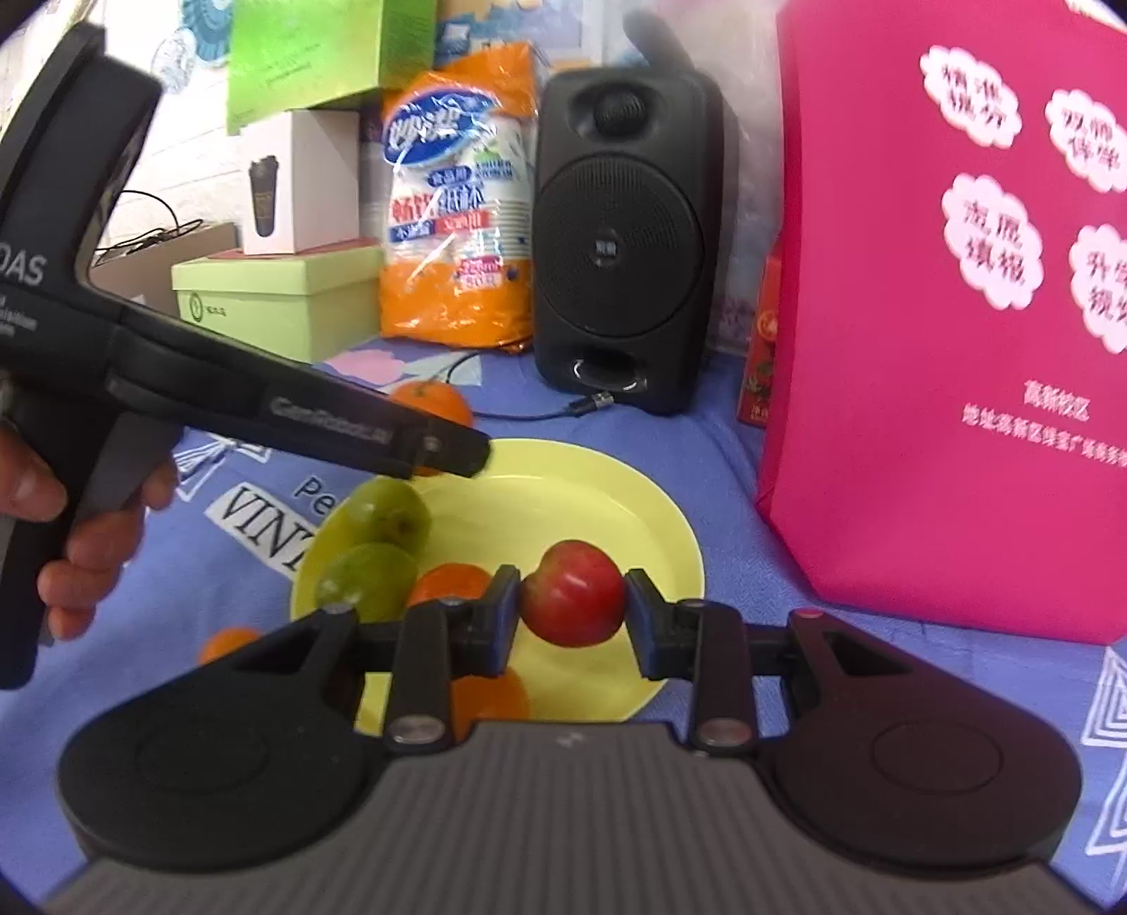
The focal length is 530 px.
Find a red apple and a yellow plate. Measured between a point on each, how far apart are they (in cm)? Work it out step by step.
Red apple: at (573, 602), depth ≈ 12.4 cm
Yellow plate: at (542, 493), depth ≈ 28.4 cm
Difference across the image ≈ 2.1 cm
Depth difference = 28.4 − 12.4 = 16.0 cm
Straight-line distance = √(difference across the image² + depth difference²) = √(2.1² + 16.0²) = 16.1 cm
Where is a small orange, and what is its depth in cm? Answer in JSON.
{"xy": [475, 697], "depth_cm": 14.5}
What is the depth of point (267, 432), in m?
0.109
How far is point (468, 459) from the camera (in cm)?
17.4
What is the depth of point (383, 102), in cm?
38.1
